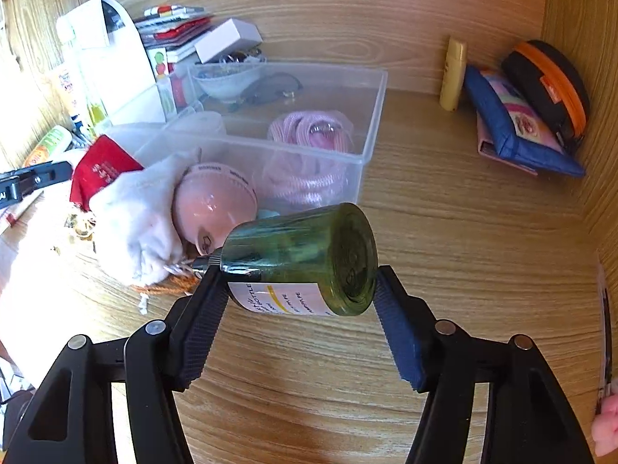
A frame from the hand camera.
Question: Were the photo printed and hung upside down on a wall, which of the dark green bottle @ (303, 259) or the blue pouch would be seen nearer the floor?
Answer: the blue pouch

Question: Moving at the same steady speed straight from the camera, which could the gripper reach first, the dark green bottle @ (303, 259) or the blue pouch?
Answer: the dark green bottle

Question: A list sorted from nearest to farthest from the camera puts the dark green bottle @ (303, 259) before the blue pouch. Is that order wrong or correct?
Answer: correct

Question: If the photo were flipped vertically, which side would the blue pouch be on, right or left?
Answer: right

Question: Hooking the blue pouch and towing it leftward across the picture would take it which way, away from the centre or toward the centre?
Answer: toward the centre

